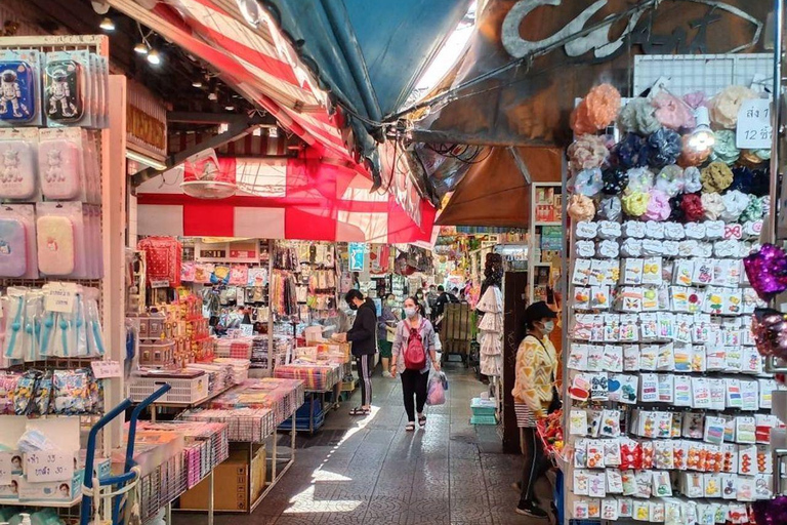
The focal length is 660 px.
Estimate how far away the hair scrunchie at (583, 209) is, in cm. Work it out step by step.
Edge pixels: (566, 208), (596, 208)
Physical span ≈ 19.7 cm
Span in the image = 596 - 566 = 30 px
Distance = focal length · physical span / span in the image = 660 · 19.7 / 30 = 433.4 cm
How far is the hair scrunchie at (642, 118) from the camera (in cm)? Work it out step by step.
Edge pixels: (617, 121), (659, 121)
Physical span ≈ 27.6 cm
Span in the image = 659 - 617 = 42 px
Distance = focal length · physical span / span in the image = 660 · 27.6 / 42 = 433.7 cm
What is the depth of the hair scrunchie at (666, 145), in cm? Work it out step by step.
Edge pixels: (662, 128), (662, 167)
Physical span ≈ 25.3 cm
Span in the image = 167 - 128 = 39 px
Distance = focal length · physical span / span in the image = 660 · 25.3 / 39 = 428.2 cm
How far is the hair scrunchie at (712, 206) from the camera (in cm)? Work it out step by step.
Edge pixels: (714, 192), (713, 220)
Physical span ≈ 18.2 cm
Span in the image = √((714 - 713)² + (220 - 192)²) = 28 px
Distance = focal length · physical span / span in the image = 660 · 18.2 / 28 = 429.0 cm
